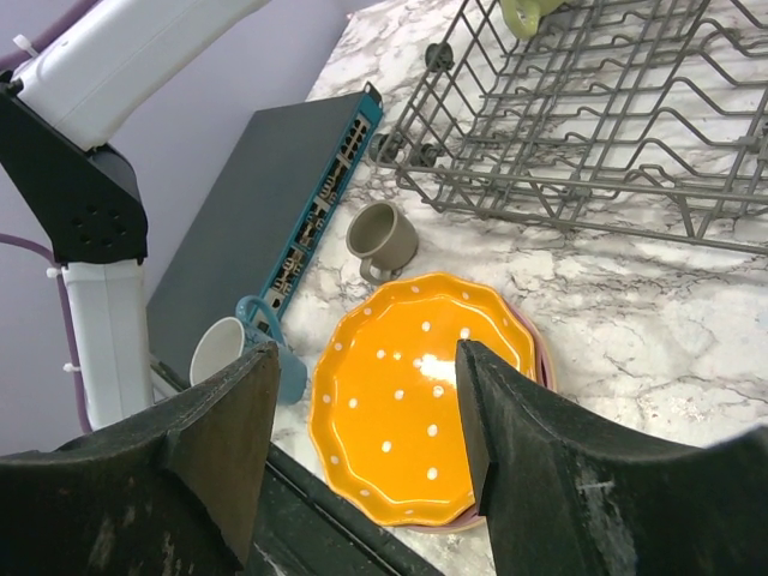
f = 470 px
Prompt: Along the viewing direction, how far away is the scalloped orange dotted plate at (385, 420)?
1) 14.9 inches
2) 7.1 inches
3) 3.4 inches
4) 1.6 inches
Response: 1

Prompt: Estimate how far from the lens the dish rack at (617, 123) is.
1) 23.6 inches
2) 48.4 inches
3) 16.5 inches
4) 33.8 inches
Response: 3

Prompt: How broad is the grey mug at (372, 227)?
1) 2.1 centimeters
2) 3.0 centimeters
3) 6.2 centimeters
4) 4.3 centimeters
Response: 3

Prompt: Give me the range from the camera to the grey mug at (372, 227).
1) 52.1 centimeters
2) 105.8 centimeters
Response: 1

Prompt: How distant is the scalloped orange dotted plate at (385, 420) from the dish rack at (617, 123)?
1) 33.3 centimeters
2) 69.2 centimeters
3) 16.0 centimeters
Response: 1

